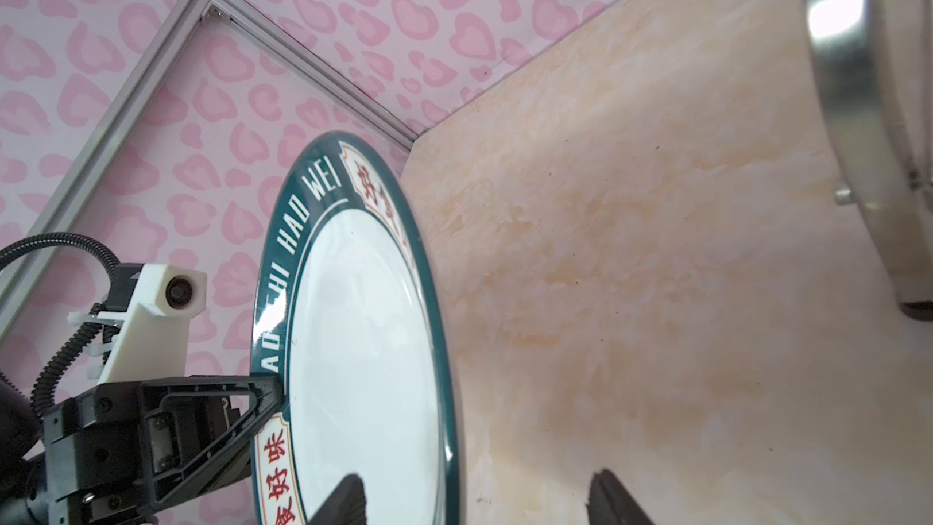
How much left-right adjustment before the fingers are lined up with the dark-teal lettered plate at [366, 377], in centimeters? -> 4.1 centimeters left
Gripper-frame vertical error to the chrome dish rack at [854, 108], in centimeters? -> 7.9 centimeters up
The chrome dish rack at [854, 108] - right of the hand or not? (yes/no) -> yes
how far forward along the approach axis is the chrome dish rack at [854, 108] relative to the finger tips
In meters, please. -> 0.040 meters
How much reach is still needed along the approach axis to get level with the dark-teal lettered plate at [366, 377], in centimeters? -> 6.1 centimeters
